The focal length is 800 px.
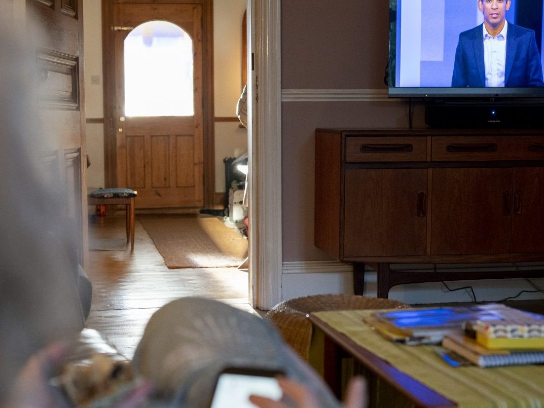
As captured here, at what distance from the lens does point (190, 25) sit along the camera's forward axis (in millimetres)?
8245

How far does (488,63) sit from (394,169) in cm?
77

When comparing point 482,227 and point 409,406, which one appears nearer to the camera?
point 409,406

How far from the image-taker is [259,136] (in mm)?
4051

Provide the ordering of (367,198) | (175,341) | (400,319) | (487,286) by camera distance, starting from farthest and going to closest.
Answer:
1. (487,286)
2. (367,198)
3. (400,319)
4. (175,341)

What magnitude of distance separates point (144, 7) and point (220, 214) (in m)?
2.24

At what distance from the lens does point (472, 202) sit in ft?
12.2

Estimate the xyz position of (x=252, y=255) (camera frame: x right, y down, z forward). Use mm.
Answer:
(-100, 263, 4147)

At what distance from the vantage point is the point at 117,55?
8.06m

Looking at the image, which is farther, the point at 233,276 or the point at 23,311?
the point at 233,276

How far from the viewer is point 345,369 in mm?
2135

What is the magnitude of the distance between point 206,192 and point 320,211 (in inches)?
178

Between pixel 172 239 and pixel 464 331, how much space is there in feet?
15.6

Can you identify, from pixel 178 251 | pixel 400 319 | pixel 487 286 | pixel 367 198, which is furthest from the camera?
pixel 178 251

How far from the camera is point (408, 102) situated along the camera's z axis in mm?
4105

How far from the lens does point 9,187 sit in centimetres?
44

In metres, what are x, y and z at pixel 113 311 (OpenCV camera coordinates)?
(-0.77, 0.53, 3.92)

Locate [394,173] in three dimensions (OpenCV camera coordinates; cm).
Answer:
(55, -14, 365)

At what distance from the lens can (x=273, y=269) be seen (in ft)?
13.4

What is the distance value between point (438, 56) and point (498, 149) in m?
0.54

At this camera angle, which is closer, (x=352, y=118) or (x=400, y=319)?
(x=400, y=319)

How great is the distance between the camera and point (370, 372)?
2038 mm

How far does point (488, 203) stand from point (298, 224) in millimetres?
960
